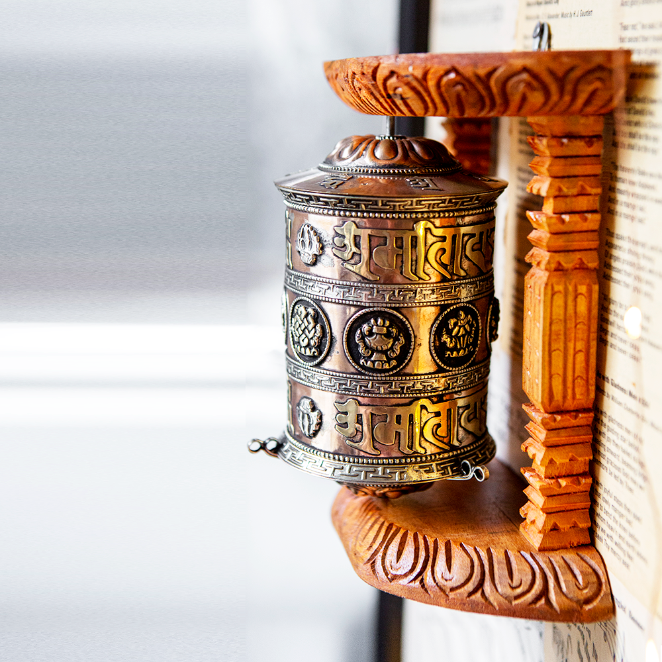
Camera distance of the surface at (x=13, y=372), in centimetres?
54.9 cm

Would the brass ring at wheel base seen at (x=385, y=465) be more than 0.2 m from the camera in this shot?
Yes

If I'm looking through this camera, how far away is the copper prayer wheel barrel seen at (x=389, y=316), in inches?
16.0 in

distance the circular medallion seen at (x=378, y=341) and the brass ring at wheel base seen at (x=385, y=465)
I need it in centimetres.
4.5 cm

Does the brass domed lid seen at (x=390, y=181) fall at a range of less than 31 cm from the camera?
No

